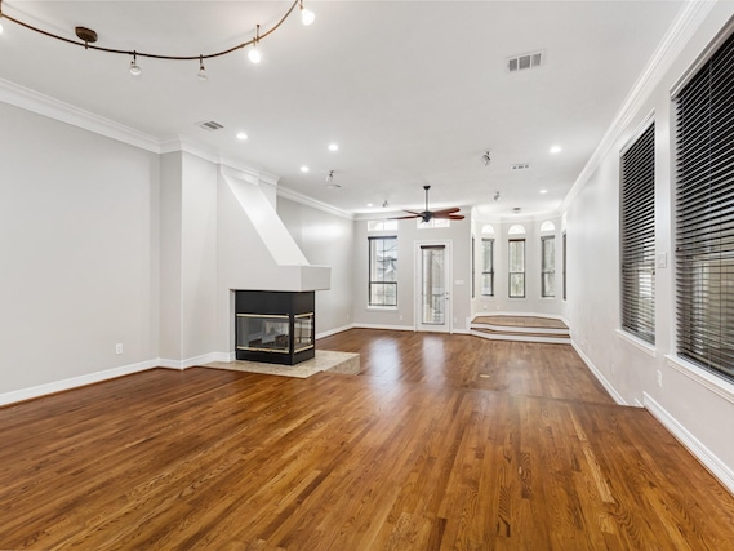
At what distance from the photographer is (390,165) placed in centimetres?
577

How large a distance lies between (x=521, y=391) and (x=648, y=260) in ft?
6.83

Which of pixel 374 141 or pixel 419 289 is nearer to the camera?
pixel 374 141

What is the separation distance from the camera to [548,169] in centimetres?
601

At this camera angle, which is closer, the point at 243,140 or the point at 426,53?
the point at 426,53

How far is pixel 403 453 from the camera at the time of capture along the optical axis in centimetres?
255

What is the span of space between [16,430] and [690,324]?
4.96 metres

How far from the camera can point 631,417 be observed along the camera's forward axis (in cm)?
309

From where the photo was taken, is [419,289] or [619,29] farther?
[419,289]

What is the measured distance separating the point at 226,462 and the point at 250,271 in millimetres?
3160

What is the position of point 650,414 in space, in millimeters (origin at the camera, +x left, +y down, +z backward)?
(-2275, 1117, -3112)

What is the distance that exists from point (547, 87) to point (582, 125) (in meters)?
1.17

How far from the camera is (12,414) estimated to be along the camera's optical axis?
3208mm

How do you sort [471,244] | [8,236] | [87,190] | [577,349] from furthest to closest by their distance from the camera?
[471,244] > [577,349] > [87,190] > [8,236]

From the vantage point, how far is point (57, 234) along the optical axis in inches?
149

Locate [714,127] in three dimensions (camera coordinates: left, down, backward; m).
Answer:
(-2.03, -0.87, -2.28)

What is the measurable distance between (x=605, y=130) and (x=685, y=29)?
198 cm

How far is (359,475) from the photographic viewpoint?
2258 millimetres

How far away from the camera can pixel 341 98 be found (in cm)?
361

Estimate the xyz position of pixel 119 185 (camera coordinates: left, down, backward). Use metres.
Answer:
(2.88, -1.05, -4.41)

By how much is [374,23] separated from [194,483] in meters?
3.05

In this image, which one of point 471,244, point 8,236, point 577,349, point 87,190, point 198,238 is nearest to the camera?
point 8,236

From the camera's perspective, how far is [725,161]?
7.05 feet
